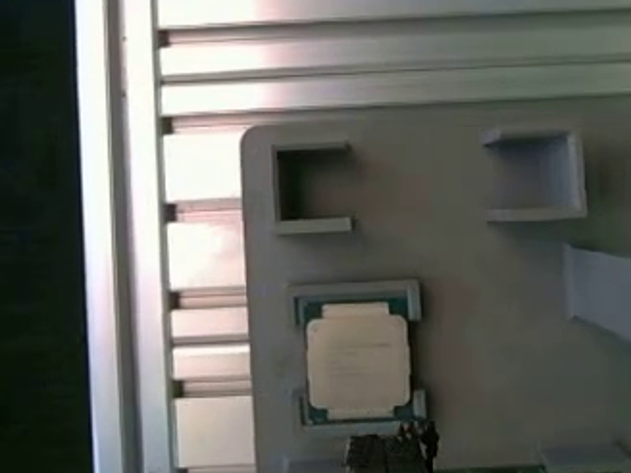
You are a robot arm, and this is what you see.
Prompt: Compute the norm of the vector from point <497, 24> to the cpu near <356, 362>. Use meters. Roughly is fine.
Response: 0.16 metres

Prompt: Distance of the cpu near <356, 362> from the lens? Use meters. Roughly is fine.
Response: 0.33 metres

Prompt: How much distance lies between point <45, 191> and point <553, 68>, point to point? Use meters. Roughly is fine.
Response: 0.98 metres

Prompt: Compute the depth of point <104, 445> in camera coordinates. Use meters. Roughly is fine.
Response: 0.35 metres

